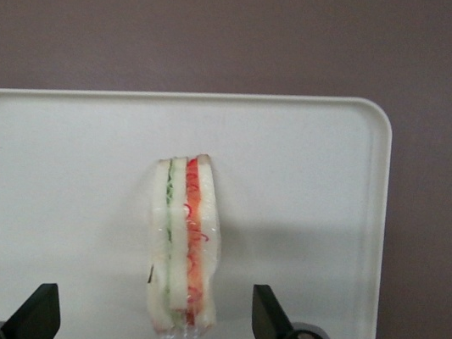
Operator: For a 6.9 centimeters opening, is the sandwich narrow enough?
Robot: yes
